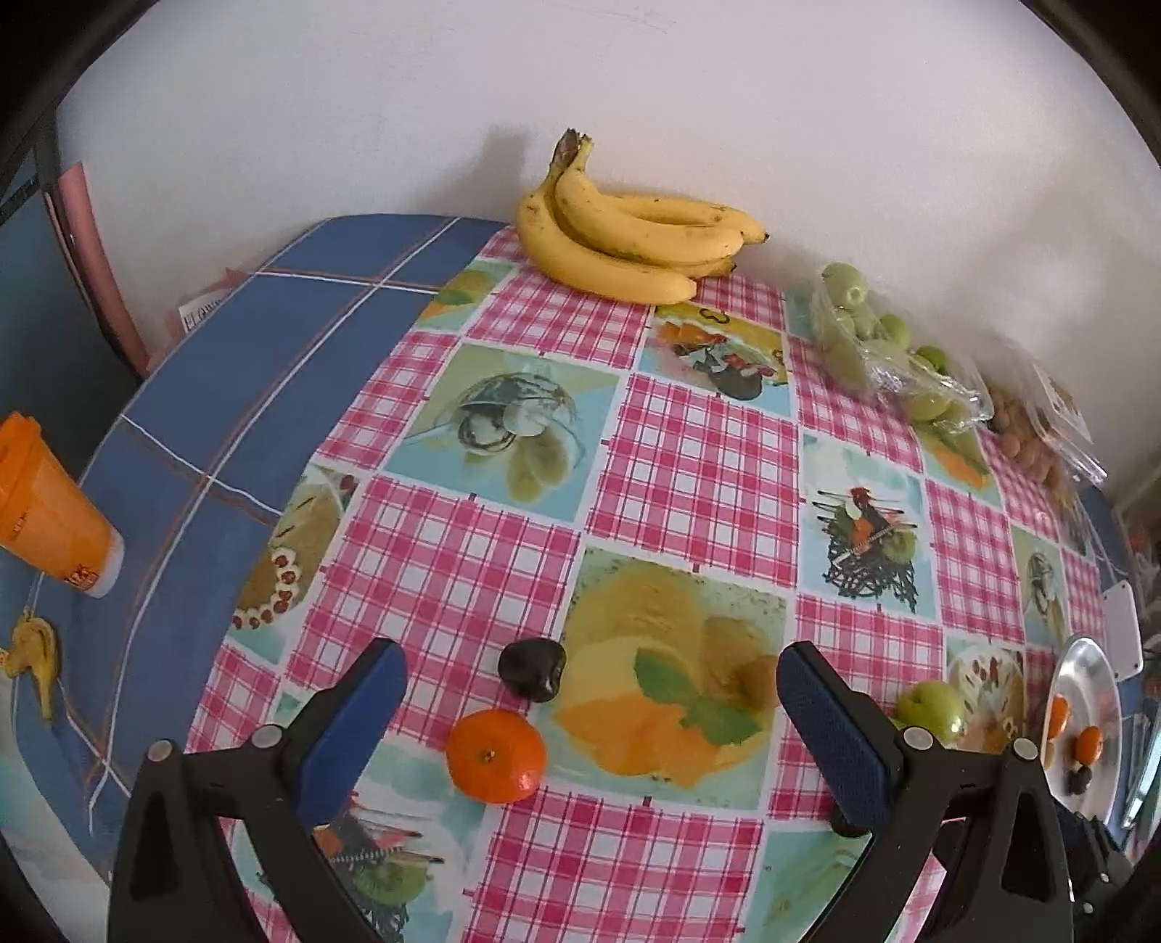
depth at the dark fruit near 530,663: 0.174 metres
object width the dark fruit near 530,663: 0.027 metres
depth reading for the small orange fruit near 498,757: 0.143 metres
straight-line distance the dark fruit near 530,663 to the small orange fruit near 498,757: 0.043 metres
